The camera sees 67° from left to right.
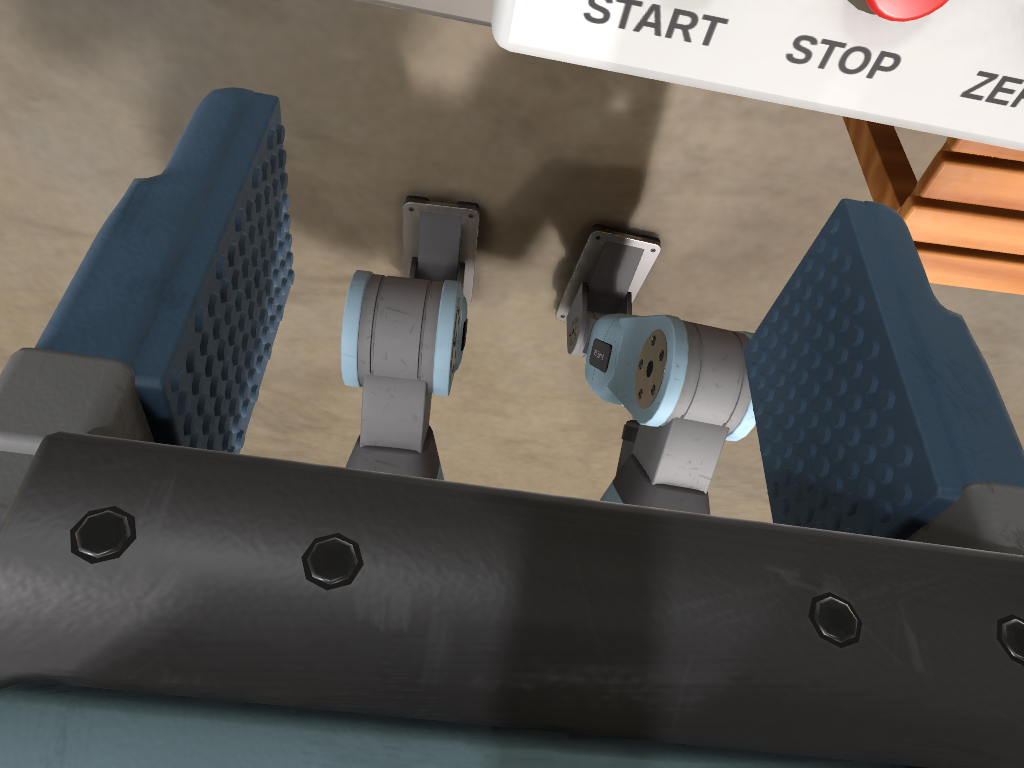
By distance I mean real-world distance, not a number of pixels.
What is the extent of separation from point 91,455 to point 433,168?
121.4 cm

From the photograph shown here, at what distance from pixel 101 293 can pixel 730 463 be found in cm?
187.4

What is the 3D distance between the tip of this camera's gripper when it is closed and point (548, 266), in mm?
1265

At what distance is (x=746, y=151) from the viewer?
1172 mm

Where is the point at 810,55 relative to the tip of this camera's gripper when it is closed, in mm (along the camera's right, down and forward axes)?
(71, -60, 70)

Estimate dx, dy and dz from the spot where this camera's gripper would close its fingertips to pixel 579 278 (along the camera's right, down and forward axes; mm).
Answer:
(113, -162, 1237)

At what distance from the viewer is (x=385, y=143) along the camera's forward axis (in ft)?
3.91

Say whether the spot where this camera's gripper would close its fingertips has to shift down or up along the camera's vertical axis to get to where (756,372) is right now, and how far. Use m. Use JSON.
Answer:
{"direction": "down", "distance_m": 0.022}

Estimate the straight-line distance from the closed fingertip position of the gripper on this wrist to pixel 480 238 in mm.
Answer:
1229

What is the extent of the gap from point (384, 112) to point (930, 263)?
772 millimetres

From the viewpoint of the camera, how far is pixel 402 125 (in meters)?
1.17

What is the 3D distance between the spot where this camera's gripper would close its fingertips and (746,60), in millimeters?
108

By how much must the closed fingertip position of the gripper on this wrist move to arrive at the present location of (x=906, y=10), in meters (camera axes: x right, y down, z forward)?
(0.083, -0.061, 0.046)

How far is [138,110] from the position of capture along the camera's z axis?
1.17 meters

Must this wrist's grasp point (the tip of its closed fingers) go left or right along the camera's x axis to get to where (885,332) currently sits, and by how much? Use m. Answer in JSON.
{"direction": "right", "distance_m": 0.044}

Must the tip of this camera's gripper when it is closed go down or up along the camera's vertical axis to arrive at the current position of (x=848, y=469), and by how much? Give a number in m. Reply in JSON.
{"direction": "down", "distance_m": 0.035}

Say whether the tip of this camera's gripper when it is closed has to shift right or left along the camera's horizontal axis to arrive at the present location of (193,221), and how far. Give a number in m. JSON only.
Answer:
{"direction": "left", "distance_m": 0.043}

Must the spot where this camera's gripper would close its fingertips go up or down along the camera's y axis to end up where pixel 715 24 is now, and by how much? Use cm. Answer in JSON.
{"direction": "up", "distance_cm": 6.6}

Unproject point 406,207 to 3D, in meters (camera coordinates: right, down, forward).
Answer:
(-0.171, -0.286, 1.259)

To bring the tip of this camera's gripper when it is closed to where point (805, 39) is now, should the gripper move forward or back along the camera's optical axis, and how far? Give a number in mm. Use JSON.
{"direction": "forward", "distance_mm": 66}
